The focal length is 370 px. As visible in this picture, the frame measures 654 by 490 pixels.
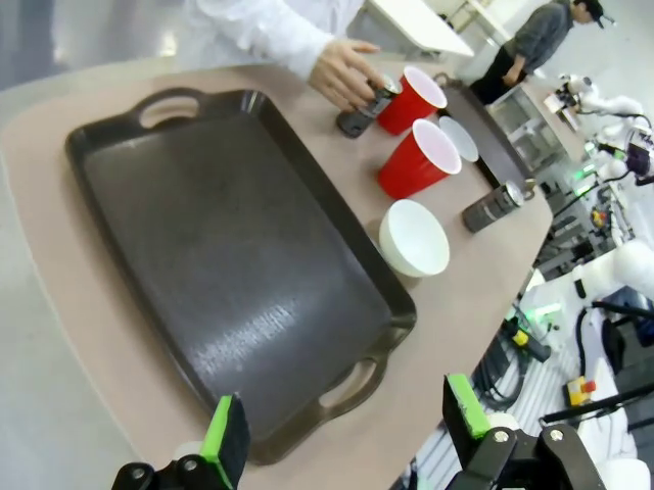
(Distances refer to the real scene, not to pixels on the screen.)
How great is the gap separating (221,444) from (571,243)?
11.084ft

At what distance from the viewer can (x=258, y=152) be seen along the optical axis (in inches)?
18.45

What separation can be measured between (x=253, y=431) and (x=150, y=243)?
0.21 meters

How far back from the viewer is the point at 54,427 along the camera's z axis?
81.6 centimetres

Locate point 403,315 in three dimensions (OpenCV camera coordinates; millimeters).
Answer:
(108, 81, 465)

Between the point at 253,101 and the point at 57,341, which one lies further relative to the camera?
the point at 57,341

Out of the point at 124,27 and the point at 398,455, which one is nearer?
the point at 398,455

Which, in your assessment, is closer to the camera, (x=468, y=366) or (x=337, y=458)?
(x=337, y=458)

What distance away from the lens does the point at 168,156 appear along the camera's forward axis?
0.39 meters

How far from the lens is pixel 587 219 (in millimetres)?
2196

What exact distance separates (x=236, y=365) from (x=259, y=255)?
0.13 meters

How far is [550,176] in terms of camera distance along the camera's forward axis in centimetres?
239.5

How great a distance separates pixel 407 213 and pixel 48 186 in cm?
44.5

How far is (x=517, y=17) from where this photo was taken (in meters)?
3.42

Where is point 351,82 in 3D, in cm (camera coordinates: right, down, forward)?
(4.5, -24.3, 48.7)

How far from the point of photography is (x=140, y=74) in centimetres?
152.9

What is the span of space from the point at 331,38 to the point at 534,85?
2732 millimetres

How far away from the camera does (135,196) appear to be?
35.3 cm

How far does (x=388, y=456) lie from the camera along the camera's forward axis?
393 millimetres

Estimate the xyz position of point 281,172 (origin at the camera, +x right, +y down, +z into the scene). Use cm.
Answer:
(-4.9, -10.6, 47.7)

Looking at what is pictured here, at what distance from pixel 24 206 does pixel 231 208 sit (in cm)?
23.0

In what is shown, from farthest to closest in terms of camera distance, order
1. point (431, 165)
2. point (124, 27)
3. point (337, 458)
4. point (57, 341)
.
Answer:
point (124, 27), point (57, 341), point (431, 165), point (337, 458)

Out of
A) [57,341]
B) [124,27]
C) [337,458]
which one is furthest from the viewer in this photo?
[124,27]
